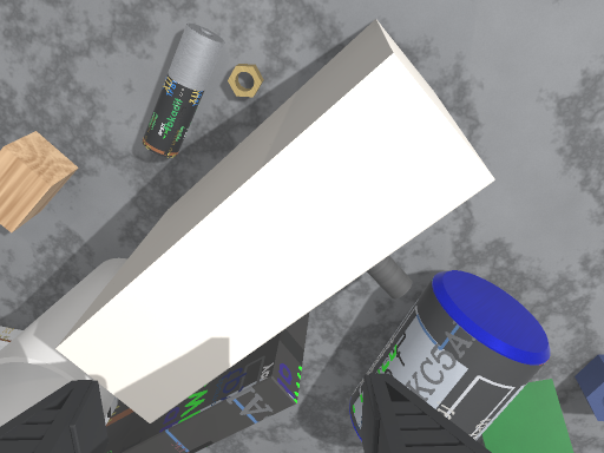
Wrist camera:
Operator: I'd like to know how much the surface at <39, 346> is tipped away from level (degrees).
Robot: 85
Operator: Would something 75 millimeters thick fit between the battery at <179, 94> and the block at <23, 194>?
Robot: No.
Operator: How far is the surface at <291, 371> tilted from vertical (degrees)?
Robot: 0
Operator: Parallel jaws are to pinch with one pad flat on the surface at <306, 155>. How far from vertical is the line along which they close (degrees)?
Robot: 0
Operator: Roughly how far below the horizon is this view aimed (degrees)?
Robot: 64
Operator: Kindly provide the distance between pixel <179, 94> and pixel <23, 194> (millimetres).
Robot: 108
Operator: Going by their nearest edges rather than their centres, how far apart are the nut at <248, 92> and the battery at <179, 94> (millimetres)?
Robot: 9
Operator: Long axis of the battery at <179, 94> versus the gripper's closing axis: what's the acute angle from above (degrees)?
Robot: 63
